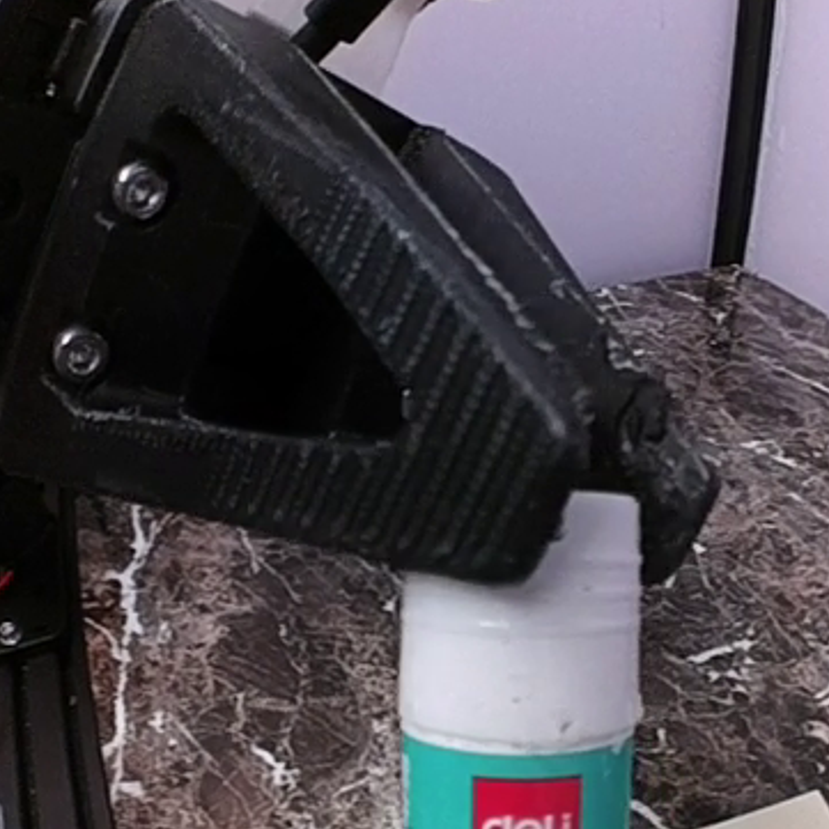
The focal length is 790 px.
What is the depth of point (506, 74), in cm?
65.1
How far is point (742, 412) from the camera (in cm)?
59.4
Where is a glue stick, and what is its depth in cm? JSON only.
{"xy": [520, 676], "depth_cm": 6.5}
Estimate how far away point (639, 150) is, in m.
0.764
